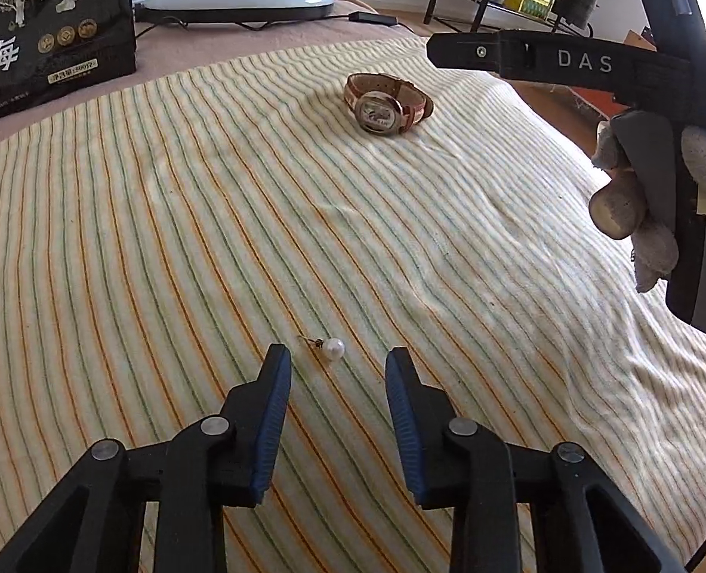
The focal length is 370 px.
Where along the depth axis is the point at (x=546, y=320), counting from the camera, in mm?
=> 171 mm
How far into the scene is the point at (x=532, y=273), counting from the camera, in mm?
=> 186 mm
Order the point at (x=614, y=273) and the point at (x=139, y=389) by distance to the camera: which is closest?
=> The point at (x=139, y=389)
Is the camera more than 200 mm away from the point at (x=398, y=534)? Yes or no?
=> No
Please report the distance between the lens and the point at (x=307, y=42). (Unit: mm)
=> 309 mm
